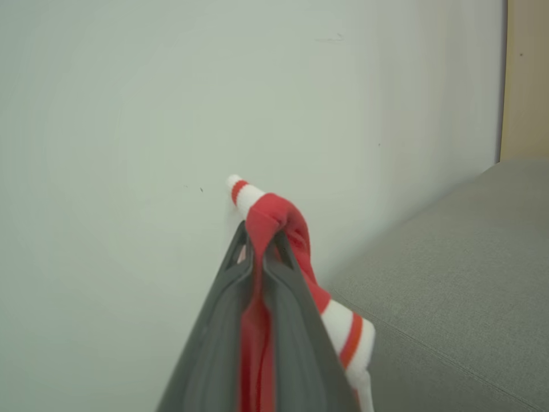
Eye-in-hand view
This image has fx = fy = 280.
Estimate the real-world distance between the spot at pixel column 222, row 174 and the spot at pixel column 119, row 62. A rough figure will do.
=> 26 centimetres
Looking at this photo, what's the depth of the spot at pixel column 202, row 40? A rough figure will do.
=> 51 centimetres
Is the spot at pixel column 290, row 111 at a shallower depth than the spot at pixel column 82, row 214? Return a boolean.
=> false
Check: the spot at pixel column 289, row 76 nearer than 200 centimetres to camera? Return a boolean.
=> true
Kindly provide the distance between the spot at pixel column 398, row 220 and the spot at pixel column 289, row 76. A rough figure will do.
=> 63 centimetres
